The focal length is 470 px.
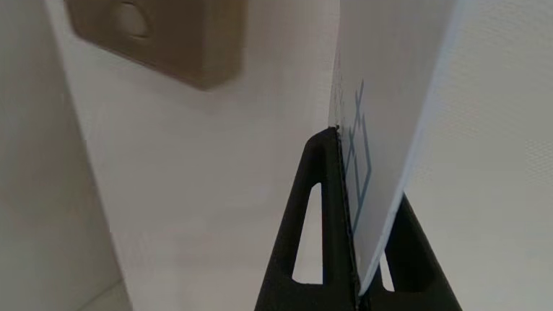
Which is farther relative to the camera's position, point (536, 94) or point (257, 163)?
point (257, 163)

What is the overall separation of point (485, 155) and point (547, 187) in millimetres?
25

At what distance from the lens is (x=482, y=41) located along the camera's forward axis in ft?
0.477

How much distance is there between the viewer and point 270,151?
0.226 m

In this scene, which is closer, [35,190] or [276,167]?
[276,167]

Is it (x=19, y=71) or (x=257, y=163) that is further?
(x=19, y=71)

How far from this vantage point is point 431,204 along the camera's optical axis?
0.642 feet

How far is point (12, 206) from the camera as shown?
0.700 metres

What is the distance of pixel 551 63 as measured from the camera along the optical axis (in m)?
0.138

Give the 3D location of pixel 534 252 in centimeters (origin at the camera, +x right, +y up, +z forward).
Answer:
(10.6, -4.0, 18.6)

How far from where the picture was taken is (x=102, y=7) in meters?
0.198

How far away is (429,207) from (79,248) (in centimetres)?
80.4

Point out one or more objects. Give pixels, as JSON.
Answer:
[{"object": "sign", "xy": [395, 54]}]

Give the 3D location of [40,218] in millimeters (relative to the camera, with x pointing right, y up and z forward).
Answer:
(-376, -102, 756)

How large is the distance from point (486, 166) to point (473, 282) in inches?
2.90

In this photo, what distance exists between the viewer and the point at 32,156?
0.683m

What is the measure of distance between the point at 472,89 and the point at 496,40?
1.9cm

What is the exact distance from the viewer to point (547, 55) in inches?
5.39
